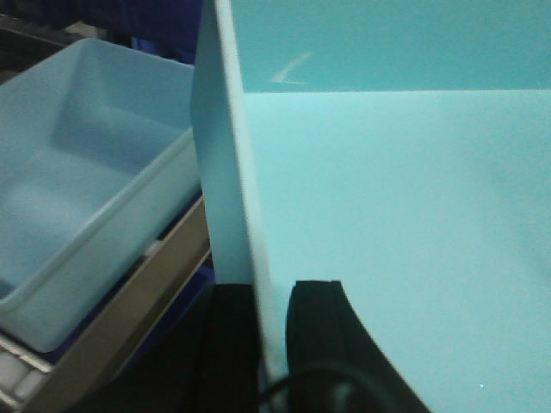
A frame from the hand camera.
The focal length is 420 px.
How far is the spot at pixel (277, 218) from where the picture was taken? (in centimetres)
The spot at pixel (277, 218) sits about 21 cm away.
How far is the held bin seen at (387, 216) from where the picture was taken? (in centimetres)
The held bin seen at (387, 216) sits about 22 cm away.
How far is the spot at pixel (416, 261) from where the picture was taken? (in centimetres)
The spot at pixel (416, 261) sits about 21 cm away.
How far is the spot at pixel (36, 234) from where the picture was taken? (in centimetres)
The spot at pixel (36, 234) sits about 44 cm away.
How far is the spot at pixel (439, 368) from where the picture was taken? (in centimetres)
The spot at pixel (439, 368) sits about 18 cm away.
How far is the spot at pixel (58, 365) from where the picture was taken? (in centimetres)
The spot at pixel (58, 365) sits about 32 cm away.
Report the depth value at the spot at pixel (70, 179). (in centimetres)
It's roughly 50 cm from the lens.
Camera distance of the spot at pixel (265, 327)? (in centimetres)
Around 9 cm.
